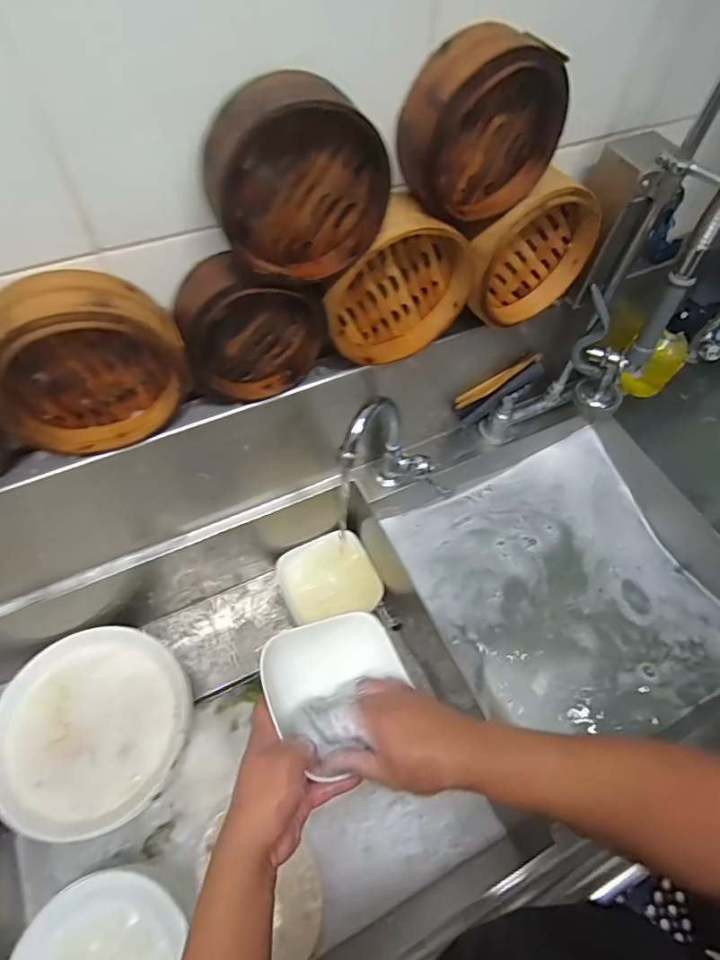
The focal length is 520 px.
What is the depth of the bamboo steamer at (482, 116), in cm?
47.3
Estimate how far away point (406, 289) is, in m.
0.534
